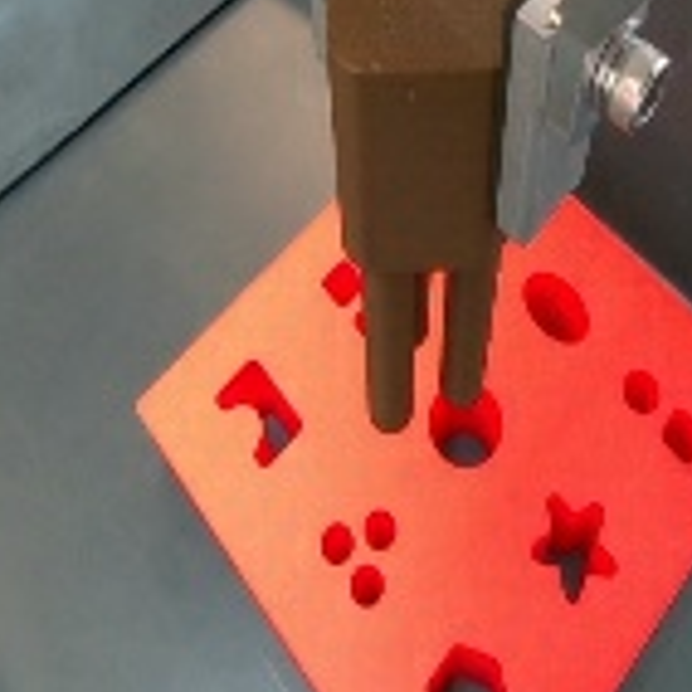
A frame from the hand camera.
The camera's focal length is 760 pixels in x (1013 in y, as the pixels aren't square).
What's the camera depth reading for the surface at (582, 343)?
approx. 38cm
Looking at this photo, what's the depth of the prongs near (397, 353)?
approx. 17cm
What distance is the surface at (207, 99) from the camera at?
approx. 53cm
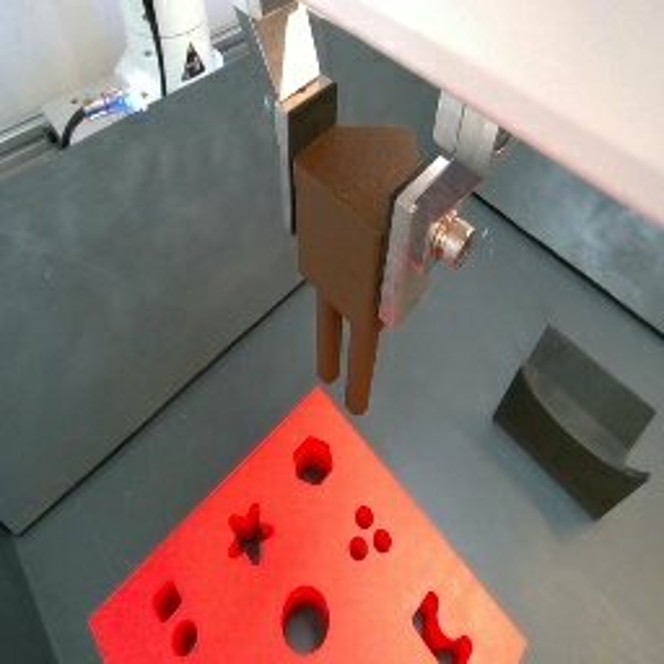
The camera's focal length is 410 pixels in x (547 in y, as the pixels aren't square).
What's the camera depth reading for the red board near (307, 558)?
approx. 32cm
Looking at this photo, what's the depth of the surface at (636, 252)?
approx. 50cm
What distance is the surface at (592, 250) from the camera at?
approx. 54cm
